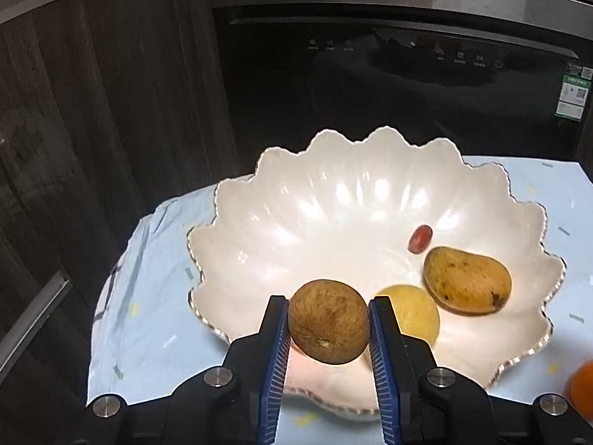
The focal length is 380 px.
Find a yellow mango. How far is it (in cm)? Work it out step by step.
Location: (468, 280)
Endpoints: (458, 314), (473, 252)
Size in the image = √((473 - 458)² + (314 - 252)²) = 64 px
True size ≈ 4.9 cm
Distance from the camera = focal length × true size / size in the image = 380 × 4.9 / 64 = 29.1 cm
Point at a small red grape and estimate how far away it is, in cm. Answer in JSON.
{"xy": [421, 239], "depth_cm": 32.8}
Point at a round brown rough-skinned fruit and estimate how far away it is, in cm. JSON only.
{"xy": [329, 327], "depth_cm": 10.4}
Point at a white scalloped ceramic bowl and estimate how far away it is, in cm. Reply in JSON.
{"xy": [273, 211], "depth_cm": 34.0}
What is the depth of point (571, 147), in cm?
47.9
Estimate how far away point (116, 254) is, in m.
0.495
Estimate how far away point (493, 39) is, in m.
0.428
